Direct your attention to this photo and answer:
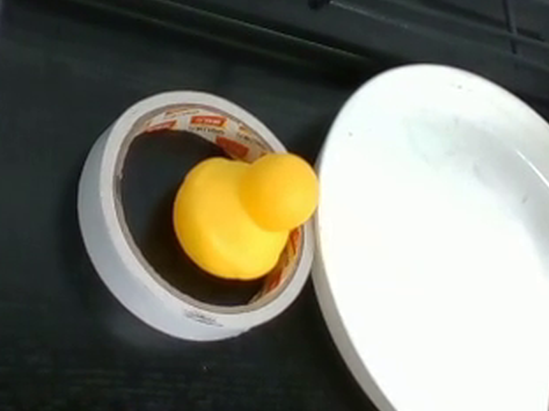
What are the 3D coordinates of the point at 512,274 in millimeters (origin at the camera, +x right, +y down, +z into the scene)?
(111, 32, 508)

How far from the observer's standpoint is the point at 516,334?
19.38 inches

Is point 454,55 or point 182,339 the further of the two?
point 454,55

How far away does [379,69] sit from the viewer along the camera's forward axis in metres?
0.499

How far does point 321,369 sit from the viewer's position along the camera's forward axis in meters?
0.423

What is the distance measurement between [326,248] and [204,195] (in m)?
0.063

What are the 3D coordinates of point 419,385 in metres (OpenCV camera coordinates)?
(0.059, 0.074, 0.445)

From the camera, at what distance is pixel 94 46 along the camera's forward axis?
1.392 feet

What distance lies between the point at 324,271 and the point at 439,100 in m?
0.130

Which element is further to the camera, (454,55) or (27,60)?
(454,55)

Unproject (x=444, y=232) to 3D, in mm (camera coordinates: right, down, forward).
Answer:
(78, 12, 492)

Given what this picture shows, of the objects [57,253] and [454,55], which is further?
[454,55]

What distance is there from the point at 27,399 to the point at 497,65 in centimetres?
30.9

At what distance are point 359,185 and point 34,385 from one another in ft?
0.582

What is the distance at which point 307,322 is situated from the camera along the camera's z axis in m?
0.429

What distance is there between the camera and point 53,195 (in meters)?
0.386

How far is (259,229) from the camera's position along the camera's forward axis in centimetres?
38.8

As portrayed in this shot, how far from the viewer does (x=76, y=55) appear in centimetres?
41.8

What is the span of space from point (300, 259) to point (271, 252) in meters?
0.017

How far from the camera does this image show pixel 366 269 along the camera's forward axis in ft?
1.487

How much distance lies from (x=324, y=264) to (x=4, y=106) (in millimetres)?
137
